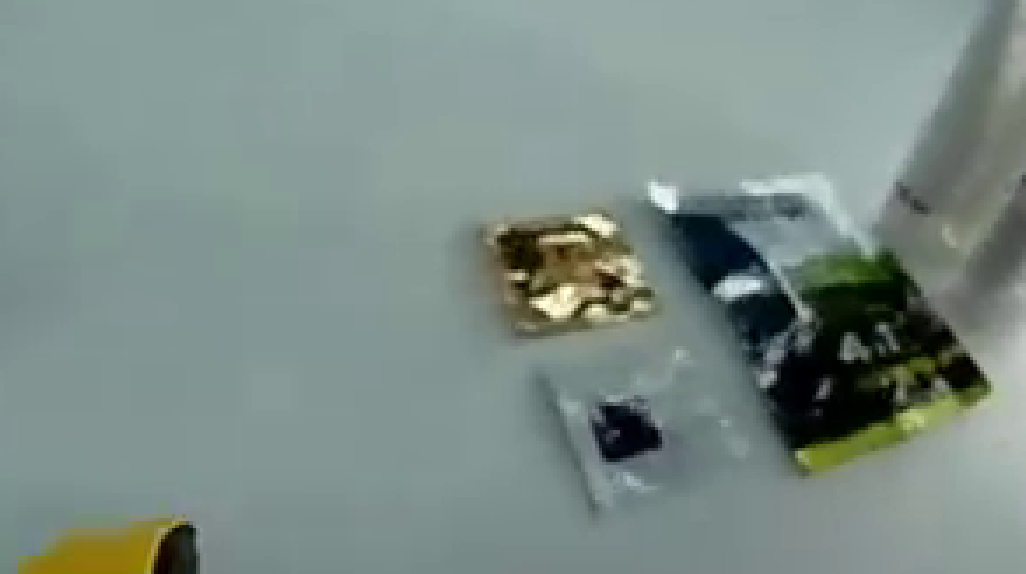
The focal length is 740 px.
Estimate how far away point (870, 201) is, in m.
0.40
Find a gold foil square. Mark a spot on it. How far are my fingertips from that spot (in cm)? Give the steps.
Where the fingertips would meet: at (578, 498), depth ≈ 12.4 cm
Gold foil square: at (572, 271), depth ≈ 31.6 cm
Ahead = object depth − fingertip depth = 31.6 − 12.4 = 19.2 cm
Right of the fingertips ≈ -0.6 cm
Down from the fingertips ≈ -2.5 cm
Straight-line distance = √(ahead² + right² + down²) = √(19.2² + (-0.6)² + (-2.5)²) = 19.4 cm
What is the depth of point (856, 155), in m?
0.44
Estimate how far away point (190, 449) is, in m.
0.21
